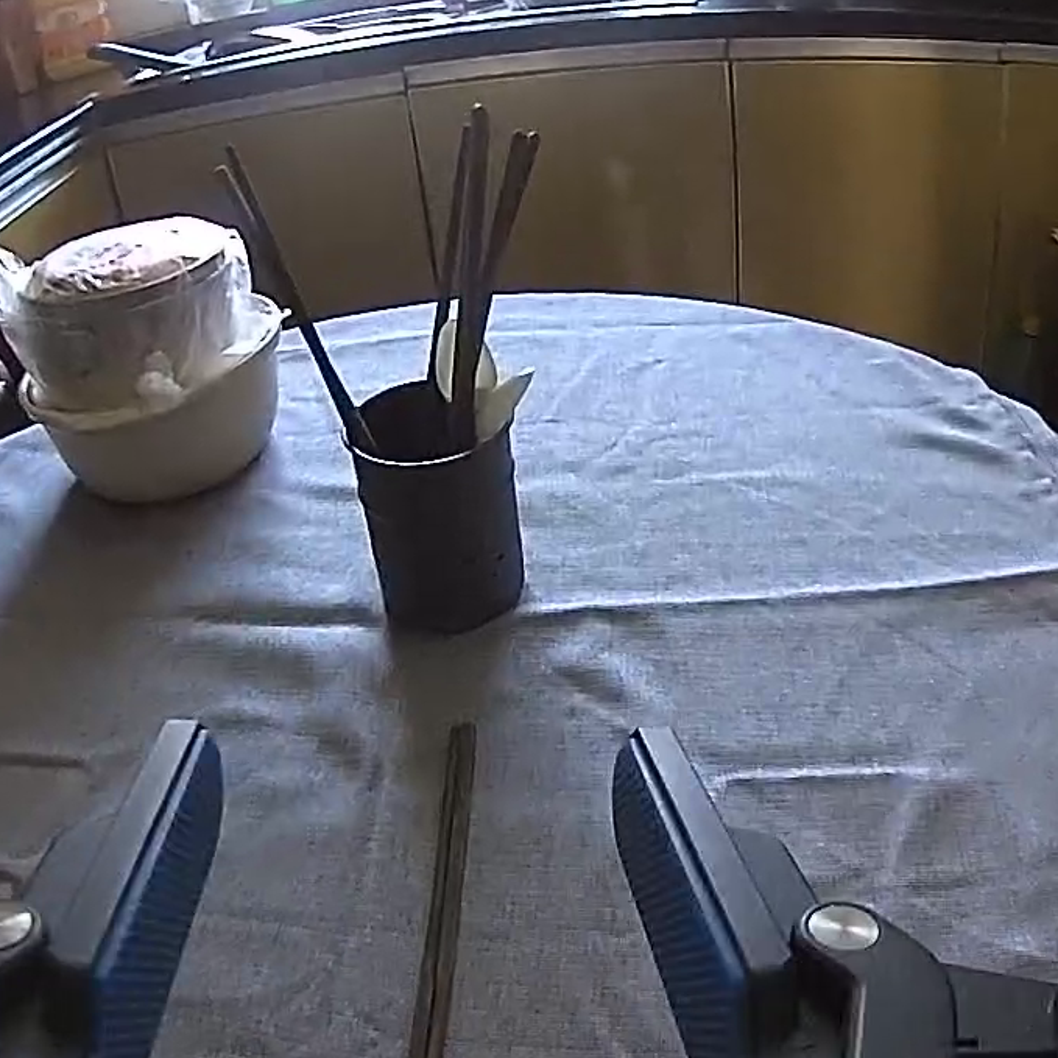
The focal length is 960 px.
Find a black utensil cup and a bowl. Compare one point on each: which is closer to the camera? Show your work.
Black utensil cup: at (438, 513), depth ~ 43.4 cm
Bowl: at (170, 451), depth ~ 58.2 cm
Depths: 43.4 < 58.2
Answer: black utensil cup
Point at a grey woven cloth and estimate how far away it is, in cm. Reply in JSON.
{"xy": [801, 549], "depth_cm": 48.0}
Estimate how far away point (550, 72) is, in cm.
114.1
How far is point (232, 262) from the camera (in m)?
0.606
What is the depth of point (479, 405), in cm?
44.2
